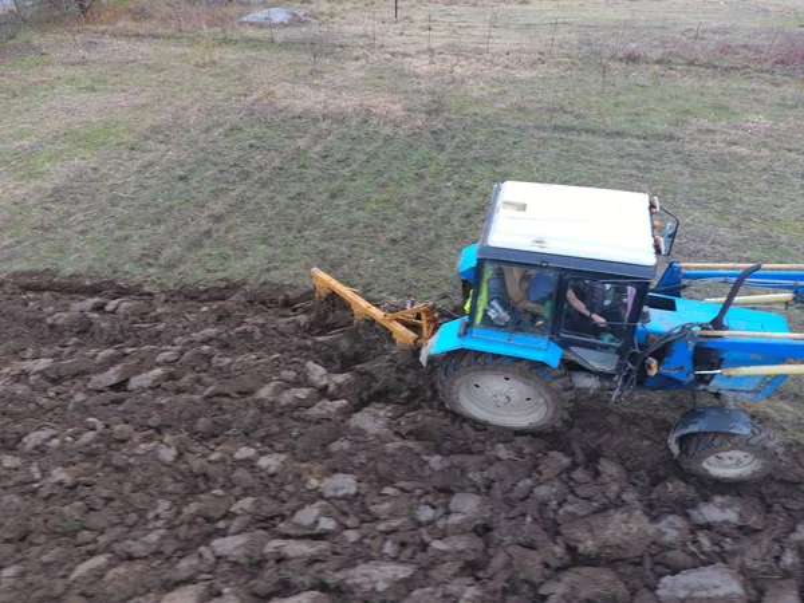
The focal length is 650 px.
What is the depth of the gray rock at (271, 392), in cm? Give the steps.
Endpoints: (256, 399), (287, 384)
Physical span ~ 31.9 cm
Span in the image = sqrt((287 - 256)**2 + (399 - 384)**2) = 34 px
Depth = focal length * physical span / span in the image = 650 * 31.9 / 34 = 609.9 cm
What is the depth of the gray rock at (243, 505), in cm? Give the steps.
Endpoints: (229, 509), (254, 503)
Physical span ~ 19.3 cm
Span in the image = sqrt((254 - 229)**2 + (509 - 503)**2) = 26 px
Depth = focal length * physical span / span in the image = 650 * 19.3 / 26 = 482.5 cm
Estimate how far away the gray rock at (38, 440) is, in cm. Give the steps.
Endpoints: (22, 450), (56, 430)
Physical span ~ 33.1 cm
Span in the image = sqrt((56 - 22)**2 + (450 - 430)**2) = 39 px
Depth = focal length * physical span / span in the image = 650 * 33.1 / 39 = 551.7 cm
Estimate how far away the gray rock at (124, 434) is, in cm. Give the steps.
Endpoints: (111, 433), (134, 433)
Physical span ~ 19.4 cm
Span in the image = 134 - 111 = 23 px
Depth = focal length * physical span / span in the image = 650 * 19.4 / 23 = 548.3 cm
